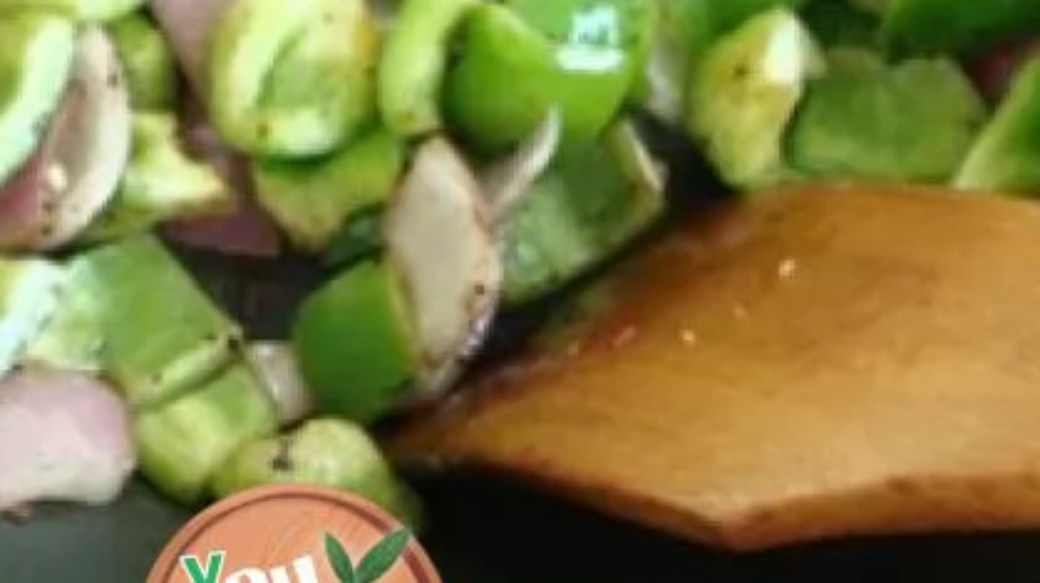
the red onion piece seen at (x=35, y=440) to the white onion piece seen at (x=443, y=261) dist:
7.4 centimetres.
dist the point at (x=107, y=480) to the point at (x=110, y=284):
3.6 centimetres.
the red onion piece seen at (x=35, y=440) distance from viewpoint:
64.9 centimetres.
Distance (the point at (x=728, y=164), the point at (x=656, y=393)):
6.8 centimetres.
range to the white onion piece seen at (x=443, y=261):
65.2 centimetres.
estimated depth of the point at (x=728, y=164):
67.7 centimetres.
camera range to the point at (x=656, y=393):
61.9 centimetres.
